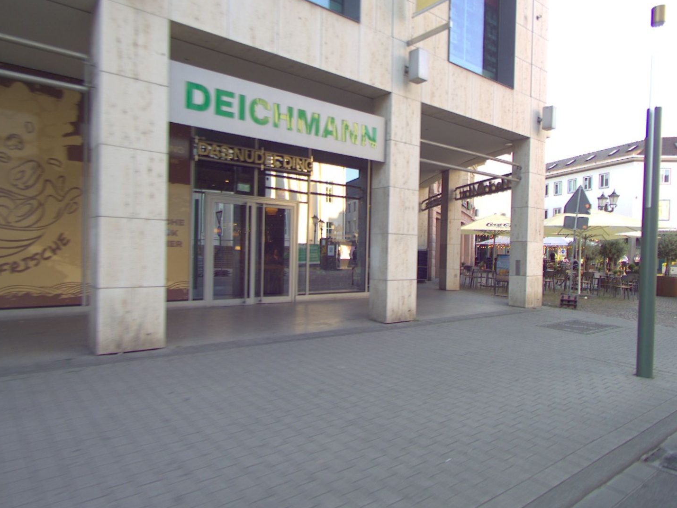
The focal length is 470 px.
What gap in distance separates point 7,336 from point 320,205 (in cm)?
4763

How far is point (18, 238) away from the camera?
801 cm

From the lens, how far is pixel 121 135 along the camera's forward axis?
5922 mm

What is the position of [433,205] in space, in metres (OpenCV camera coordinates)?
(4.54, -2.22, 22.41)

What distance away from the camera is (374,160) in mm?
9196

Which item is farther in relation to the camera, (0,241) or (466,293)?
(466,293)

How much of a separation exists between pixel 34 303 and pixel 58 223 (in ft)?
4.60

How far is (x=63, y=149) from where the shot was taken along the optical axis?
842cm

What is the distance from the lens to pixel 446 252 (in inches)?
662

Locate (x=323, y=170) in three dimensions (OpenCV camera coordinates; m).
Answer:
(-1.92, -10.22, 60.07)

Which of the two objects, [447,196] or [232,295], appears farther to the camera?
[447,196]

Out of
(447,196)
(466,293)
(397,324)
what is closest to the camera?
(397,324)

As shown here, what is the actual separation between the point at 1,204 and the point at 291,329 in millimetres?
5262

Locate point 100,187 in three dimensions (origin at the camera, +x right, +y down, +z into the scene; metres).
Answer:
(-2.93, -0.78, 5.79)

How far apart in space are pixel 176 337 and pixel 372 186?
14.6ft

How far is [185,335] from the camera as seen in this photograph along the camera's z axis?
6.95 m

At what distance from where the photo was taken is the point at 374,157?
879 centimetres

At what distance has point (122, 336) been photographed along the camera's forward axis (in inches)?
234

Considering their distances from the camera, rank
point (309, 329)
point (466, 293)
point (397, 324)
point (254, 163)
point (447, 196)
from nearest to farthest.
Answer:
1. point (309, 329)
2. point (397, 324)
3. point (254, 163)
4. point (466, 293)
5. point (447, 196)

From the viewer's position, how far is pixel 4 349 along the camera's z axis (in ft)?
19.2

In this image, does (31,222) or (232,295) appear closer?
(31,222)

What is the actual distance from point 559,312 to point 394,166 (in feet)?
18.0

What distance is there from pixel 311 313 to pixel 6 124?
6.20 metres
